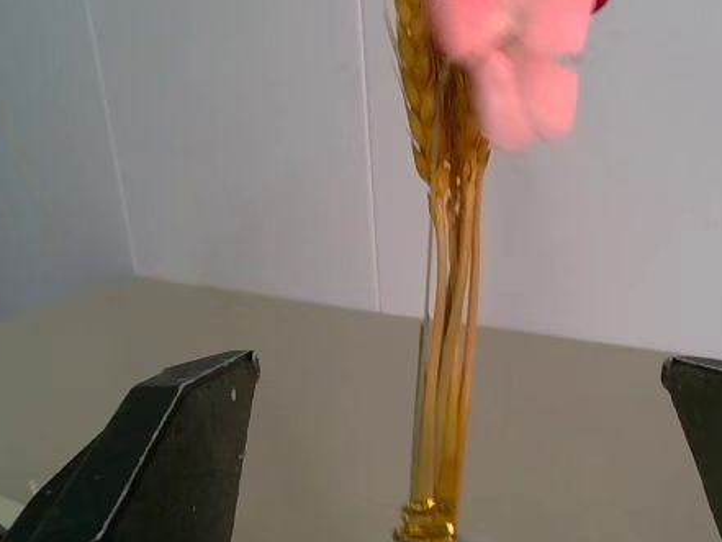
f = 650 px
camera-to-point 58,213 distance: 38.8 inches.
farther from lens, point 678,285 or point 74,246: Point 74,246.
point 58,213–point 454,192 distance: 38.2 inches.
